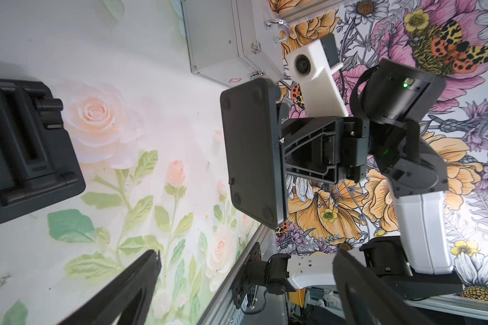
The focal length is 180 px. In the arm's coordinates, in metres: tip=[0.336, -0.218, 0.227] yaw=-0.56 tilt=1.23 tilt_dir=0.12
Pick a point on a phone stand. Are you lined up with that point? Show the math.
Phone stand: at (252, 152)
Spot straight below the gripper: (49, 225)
Offset right in the picture ≈ 0.048 m
Offset up in the picture ≈ 0.063 m
Picture right, in the arm's axes = (cos(yaw), sin(yaw)) = (cos(-0.56), sin(-0.56)) = (0.847, -0.531)
Picture up, in the arm's axes = (-sin(yaw), cos(yaw)) = (0.531, 0.847)
Move = offset right × picture right + offset up × picture up = 0.048 × (0.847, -0.531) + 0.063 × (0.531, 0.847) = (0.074, 0.028) m
New position = tip + move = (0.336, -0.218) + (0.074, 0.028) = (0.410, -0.190) m
Length of the move = √(0.074² + 0.028²) = 0.079 m
Lined up (within 0.02 m)? 0.079 ≥ 0.02, so no
